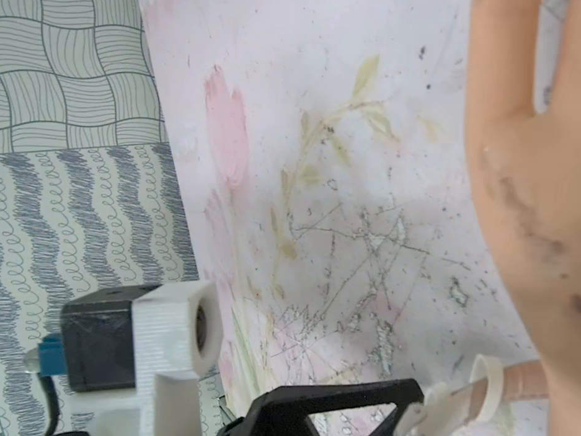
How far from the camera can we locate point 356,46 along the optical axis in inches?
8.64

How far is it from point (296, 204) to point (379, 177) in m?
0.108

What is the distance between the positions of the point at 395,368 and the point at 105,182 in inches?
21.29

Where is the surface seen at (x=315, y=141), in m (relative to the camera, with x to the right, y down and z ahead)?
(0.019, -0.046, 0.276)

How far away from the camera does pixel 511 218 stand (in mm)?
91

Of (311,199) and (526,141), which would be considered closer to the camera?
(526,141)

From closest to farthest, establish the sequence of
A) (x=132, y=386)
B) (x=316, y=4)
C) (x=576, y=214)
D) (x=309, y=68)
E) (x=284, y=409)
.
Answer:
1. (x=576, y=214)
2. (x=132, y=386)
3. (x=284, y=409)
4. (x=316, y=4)
5. (x=309, y=68)

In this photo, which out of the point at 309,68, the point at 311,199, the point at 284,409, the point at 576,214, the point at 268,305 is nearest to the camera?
the point at 576,214

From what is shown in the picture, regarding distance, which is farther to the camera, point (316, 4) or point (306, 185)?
point (306, 185)

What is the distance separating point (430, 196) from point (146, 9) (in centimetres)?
53.7

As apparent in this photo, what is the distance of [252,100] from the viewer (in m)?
0.358

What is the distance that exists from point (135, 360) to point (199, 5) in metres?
0.350

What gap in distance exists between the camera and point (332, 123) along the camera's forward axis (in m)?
0.255

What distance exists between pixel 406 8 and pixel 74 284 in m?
0.601

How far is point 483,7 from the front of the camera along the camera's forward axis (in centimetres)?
10.3

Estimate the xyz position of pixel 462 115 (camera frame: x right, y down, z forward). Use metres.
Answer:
(0.071, -0.040, 0.163)

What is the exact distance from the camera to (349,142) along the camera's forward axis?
0.241m

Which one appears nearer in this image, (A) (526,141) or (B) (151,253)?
(A) (526,141)

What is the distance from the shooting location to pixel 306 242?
31.9cm

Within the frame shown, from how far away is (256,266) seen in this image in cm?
43.1

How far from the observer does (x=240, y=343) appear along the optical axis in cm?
54.4

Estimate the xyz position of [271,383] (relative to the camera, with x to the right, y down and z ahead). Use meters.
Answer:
(-0.017, 0.169, 0.461)

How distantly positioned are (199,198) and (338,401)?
0.400 m
